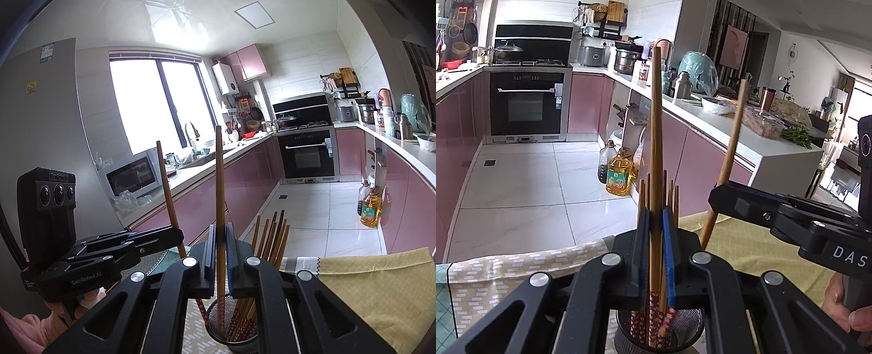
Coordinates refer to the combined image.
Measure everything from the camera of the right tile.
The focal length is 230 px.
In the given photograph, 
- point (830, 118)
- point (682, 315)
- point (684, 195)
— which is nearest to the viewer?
point (682, 315)

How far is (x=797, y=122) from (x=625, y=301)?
235.8cm

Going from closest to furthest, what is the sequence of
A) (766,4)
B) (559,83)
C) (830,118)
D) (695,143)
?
(695,143), (559,83), (766,4), (830,118)

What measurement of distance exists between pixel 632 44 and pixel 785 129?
1462mm

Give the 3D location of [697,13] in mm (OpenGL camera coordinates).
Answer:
(355, 1299, -1511)

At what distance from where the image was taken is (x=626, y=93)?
173.4cm

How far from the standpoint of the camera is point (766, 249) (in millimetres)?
434

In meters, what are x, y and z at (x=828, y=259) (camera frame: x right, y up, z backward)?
(0.079, -0.040, -0.080)

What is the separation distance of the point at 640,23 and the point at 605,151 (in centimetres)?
142.2

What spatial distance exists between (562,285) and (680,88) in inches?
54.25

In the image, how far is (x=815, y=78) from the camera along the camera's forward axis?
435.3 cm

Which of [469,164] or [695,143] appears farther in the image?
[469,164]

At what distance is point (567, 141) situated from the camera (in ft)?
7.650

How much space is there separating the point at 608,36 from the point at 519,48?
3.492 ft

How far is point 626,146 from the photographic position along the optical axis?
5.966 feet

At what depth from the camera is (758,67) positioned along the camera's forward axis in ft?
12.251

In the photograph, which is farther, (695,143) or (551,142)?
(551,142)

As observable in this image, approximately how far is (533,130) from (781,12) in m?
4.213

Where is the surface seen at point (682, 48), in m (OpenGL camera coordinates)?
(0.234, 1.004, -1.640)

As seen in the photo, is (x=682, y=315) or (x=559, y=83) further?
(x=559, y=83)

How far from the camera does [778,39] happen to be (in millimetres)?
3555

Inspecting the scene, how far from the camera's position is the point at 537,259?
0.306 metres

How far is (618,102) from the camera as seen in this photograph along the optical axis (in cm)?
191.2
